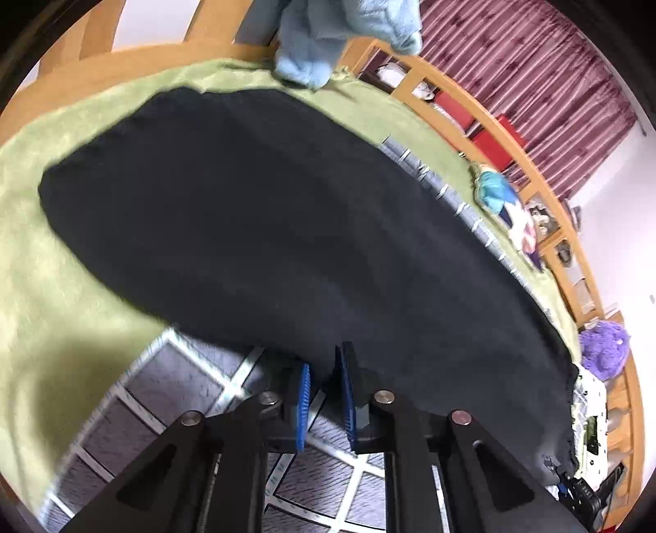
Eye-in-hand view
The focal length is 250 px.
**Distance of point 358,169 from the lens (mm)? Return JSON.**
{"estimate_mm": 264}

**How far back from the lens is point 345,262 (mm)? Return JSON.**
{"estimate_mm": 172}

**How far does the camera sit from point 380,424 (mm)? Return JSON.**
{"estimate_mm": 71}

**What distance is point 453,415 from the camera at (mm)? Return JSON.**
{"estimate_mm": 68}

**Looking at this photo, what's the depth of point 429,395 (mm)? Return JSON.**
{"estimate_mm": 158}

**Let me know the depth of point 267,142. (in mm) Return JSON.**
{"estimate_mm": 202}

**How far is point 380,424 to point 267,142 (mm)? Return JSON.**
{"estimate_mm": 231}

